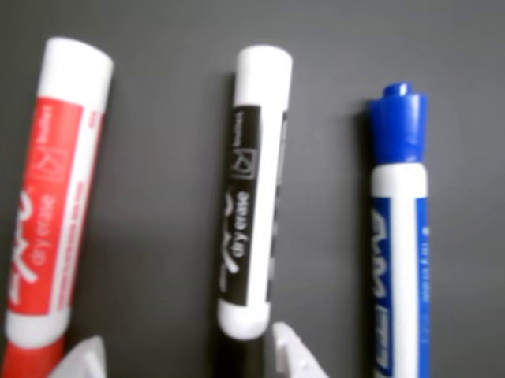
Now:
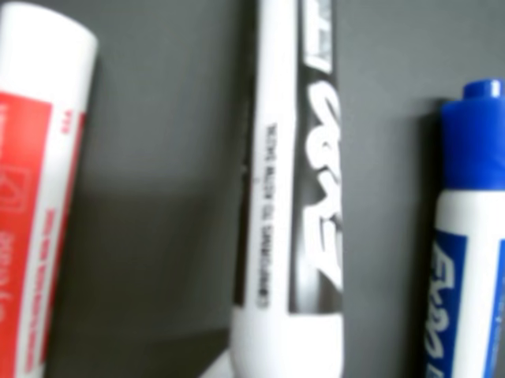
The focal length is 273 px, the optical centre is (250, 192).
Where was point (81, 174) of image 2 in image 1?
[100, 161]
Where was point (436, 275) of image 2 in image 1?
[373, 231]
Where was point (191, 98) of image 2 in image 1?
[182, 102]
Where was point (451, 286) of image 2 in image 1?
[384, 237]
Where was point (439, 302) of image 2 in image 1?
[378, 252]
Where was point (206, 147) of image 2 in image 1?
[194, 139]
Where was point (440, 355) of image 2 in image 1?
[383, 294]
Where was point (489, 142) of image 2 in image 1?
[401, 126]
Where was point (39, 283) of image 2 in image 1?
[70, 238]
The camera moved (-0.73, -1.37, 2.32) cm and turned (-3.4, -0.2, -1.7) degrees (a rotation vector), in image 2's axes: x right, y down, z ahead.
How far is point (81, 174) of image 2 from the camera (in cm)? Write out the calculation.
Match in image 1: (100, 161)
Lens distortion: small
Without the rotation = (100, 161) rotated by (3.4, 0.2, 1.7) degrees = (101, 140)
Shift in y = 140 - 174 = -34 px
Pixels from centre = 140 - 192 = -52 px
Depth = (focal length * move down - pixels from centre * move ahead) / shift = (273 * (-1.37) - (-52) * 2.32) / (-34) = (-374.01 - (-120.64)) / (-34) = -253.37 / (-34) = 7.5 cm
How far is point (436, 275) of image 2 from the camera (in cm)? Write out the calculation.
Match in image 1: (373, 231)
Lens distortion: small
Without the rotation = (373, 231) rotated by (3.4, 0.2, 1.7) degrees = (372, 218)
Shift in x = 372 - 436 = -64 px
Pixels from centre = 372 - 250 = 122 px
Depth = (focal length * move right - pixels from centre * move ahead) / shift = (273 * (-0.73) - 122 * 2.32) / (-64) = (-199.29 - 283.04) / (-64) = -482.33 / (-64) = 7.5 cm
